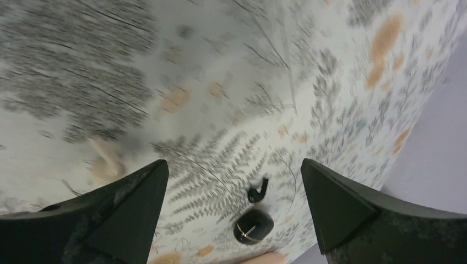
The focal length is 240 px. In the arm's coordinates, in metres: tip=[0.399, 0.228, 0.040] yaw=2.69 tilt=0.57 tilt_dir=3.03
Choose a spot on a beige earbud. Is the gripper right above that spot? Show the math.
Beige earbud: at (107, 171)
Spot straight below the gripper: (210, 134)
Offset right in the picture ≈ -0.070 m
Offset up in the picture ≈ 0.000 m
Picture right, in the arm's axes = (cos(yaw), sin(yaw)) = (cos(2.69), sin(2.69)) = (-0.900, 0.436)
Picture up, in the arm's axes = (-sin(yaw), cos(yaw)) = (-0.436, -0.900)
Move = offset right × picture right + offset up × picture up = -0.070 × (-0.900, 0.436) + 0.000 × (-0.436, -0.900) = (0.063, -0.031) m
Target = tip + move = (0.399, 0.228) + (0.063, -0.031) = (0.462, 0.197) m
Length of the move = √(0.063² + (-0.031)²) = 0.070 m
Lined up (within 0.02 m)? 0.070 ≥ 0.02, so no
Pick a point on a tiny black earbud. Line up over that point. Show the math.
Tiny black earbud: at (255, 196)
Spot straight below the gripper: (210, 134)
Offset right in the picture ≈ 0.039 m
Offset up in the picture ≈ -0.094 m
Picture right, in the arm's axes = (cos(yaw), sin(yaw)) = (cos(2.69), sin(2.69)) = (-0.900, 0.436)
Picture up, in the arm's axes = (-sin(yaw), cos(yaw)) = (-0.436, -0.900)
Move = offset right × picture right + offset up × picture up = 0.039 × (-0.900, 0.436) + (-0.094) × (-0.436, -0.900) = (0.006, 0.102) m
Target = tip + move = (0.399, 0.228) + (0.006, 0.102) = (0.405, 0.330) m
Length of the move = √(0.006² + 0.102²) = 0.102 m
Lined up to begin with (within 0.02 m)? 0.102 ≥ 0.02, so no
